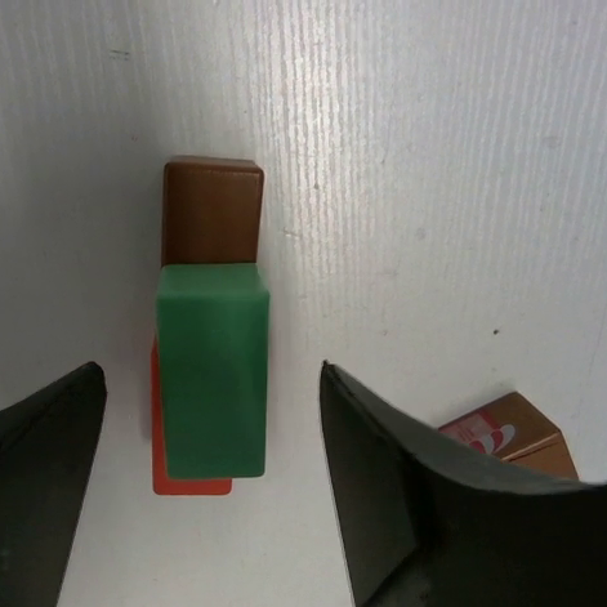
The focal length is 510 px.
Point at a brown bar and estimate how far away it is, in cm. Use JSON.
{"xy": [213, 209], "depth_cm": 15.1}
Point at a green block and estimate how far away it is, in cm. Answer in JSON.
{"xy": [213, 370], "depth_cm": 13.6}
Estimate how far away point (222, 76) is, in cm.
16.4
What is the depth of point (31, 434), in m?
0.09
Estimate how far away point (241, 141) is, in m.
0.17
